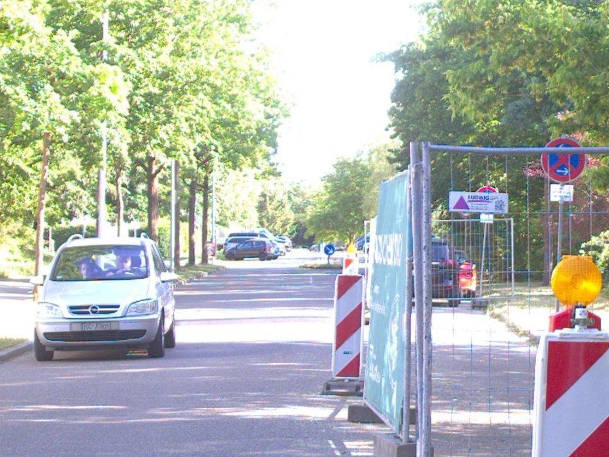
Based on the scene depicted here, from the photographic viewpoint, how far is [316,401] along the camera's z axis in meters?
19.5

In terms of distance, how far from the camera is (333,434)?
16371 mm

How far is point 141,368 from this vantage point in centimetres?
2490

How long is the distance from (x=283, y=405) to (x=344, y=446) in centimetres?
363

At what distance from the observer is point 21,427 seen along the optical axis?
1721cm

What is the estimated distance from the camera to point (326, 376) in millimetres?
22983

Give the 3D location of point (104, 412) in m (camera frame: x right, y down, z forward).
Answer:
(-1.75, 1.61, 18.41)

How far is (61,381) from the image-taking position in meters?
22.8

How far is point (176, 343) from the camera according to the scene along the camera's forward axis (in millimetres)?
27745

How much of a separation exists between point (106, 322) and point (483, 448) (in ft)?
41.4

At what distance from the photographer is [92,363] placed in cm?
2640

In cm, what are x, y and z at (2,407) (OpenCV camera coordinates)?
(-279, 165, 1947)

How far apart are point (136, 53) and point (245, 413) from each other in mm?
29095

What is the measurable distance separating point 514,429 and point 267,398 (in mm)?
3325

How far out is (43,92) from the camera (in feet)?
145

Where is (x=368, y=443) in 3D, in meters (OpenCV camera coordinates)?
(0.48, 1.59, 15.50)

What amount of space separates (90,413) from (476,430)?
3.65 m
